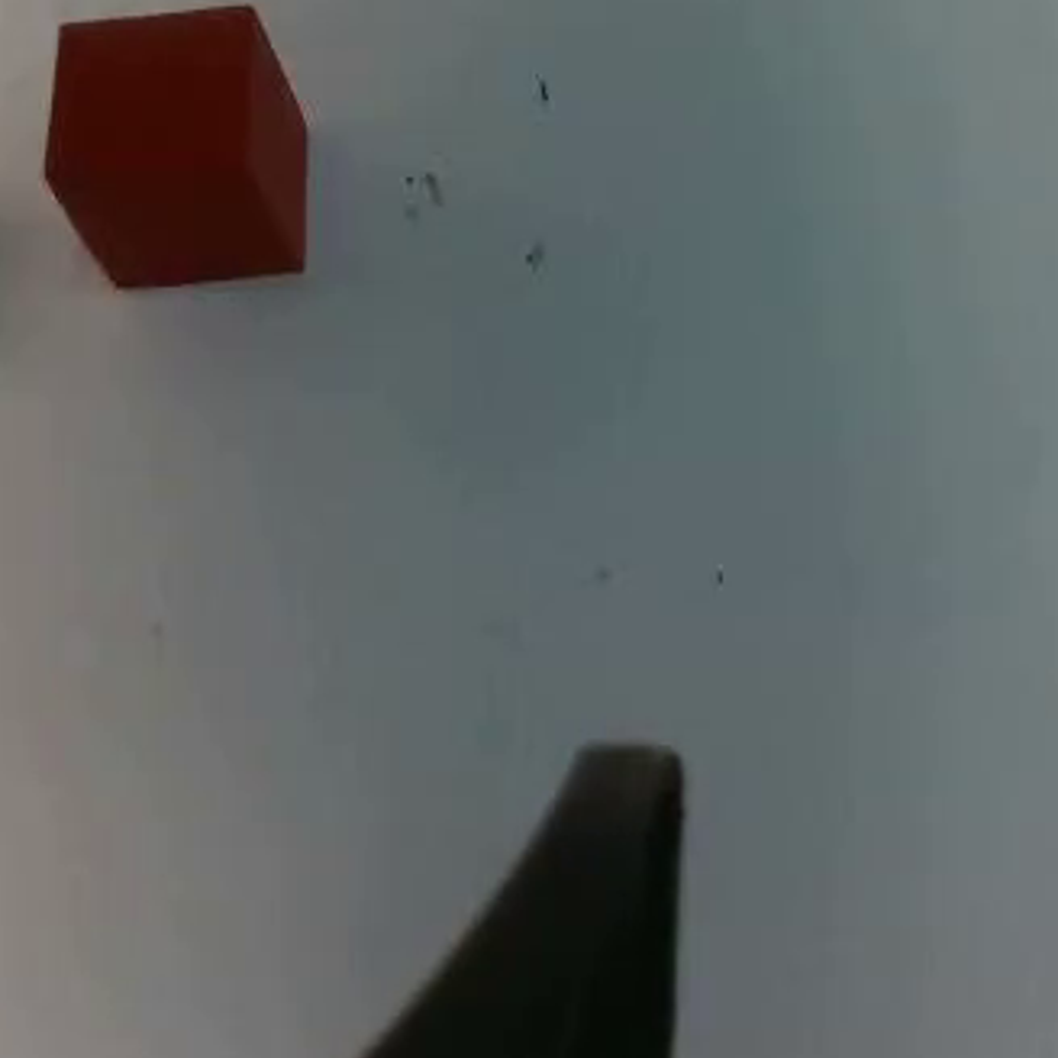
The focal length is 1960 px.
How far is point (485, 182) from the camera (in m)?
0.528
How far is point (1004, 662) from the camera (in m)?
0.448
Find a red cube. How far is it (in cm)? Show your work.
Position in the image: (175, 153)
Opposite edges: (161, 17), (189, 280)
Span in pixels = sqrt((189 - 161)**2 + (280 - 17)**2) = 264 px
Actual span ~ 6.7 cm
Depth = focal length * actual span / span in pixels = 1960 * 6.7 / 264 = 49.7 cm
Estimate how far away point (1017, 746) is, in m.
0.438
